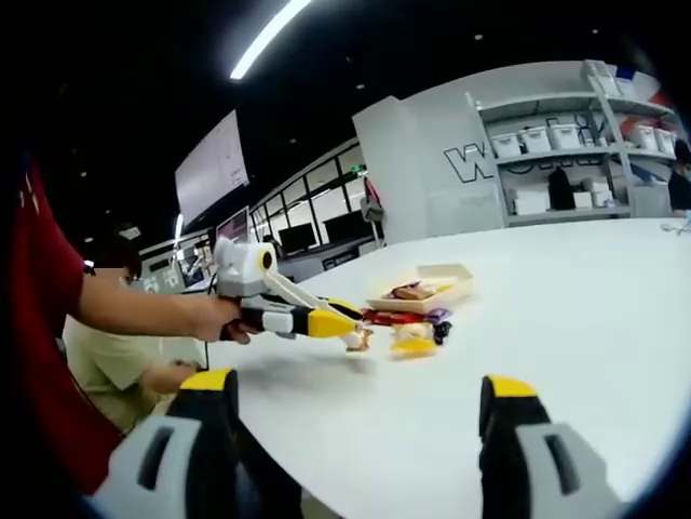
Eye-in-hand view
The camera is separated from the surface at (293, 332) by 0.23 meters.
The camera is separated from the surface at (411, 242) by 1.26 meters.
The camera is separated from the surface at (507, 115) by 1.51 meters.
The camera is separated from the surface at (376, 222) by 2.85 meters.
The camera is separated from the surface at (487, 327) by 0.25 meters.
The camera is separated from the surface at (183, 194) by 0.82 meters.
